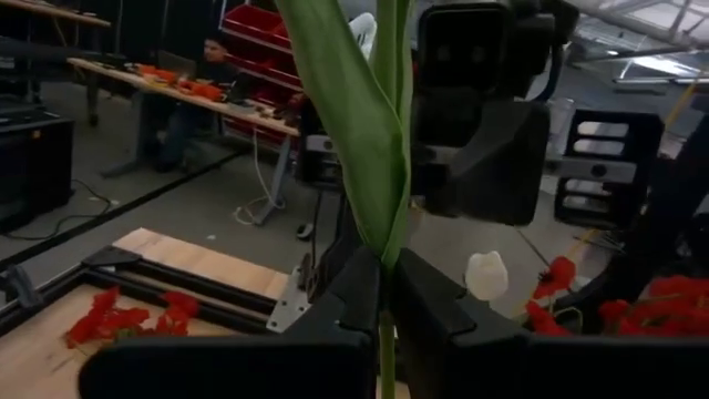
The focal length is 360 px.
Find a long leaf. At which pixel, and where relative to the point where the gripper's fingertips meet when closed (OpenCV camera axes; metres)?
[355, 123], offset (-0.011, -0.041, -0.012)

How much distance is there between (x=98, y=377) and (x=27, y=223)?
2569 millimetres

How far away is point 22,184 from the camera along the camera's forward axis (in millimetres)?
1833

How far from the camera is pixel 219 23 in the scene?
3.54 metres

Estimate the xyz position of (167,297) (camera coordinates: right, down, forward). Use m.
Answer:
(-0.274, 0.137, 0.517)

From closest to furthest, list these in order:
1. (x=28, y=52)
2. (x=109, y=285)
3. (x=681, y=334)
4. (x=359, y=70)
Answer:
(x=359, y=70), (x=681, y=334), (x=109, y=285), (x=28, y=52)

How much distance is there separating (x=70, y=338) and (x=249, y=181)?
10.082 ft

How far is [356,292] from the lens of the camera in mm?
74

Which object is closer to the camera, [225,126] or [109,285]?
[109,285]

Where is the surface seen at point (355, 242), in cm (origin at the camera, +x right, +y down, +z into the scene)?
(-0.3, 5.5, 50.0)

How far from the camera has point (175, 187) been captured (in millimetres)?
2837

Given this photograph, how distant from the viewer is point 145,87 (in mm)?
2490

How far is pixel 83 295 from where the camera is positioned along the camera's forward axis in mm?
510

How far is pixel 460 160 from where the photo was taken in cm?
14.5

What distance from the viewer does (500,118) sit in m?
0.17

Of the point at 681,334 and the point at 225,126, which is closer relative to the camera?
the point at 681,334

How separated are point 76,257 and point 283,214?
1457 millimetres

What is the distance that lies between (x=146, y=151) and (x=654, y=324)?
347.0cm
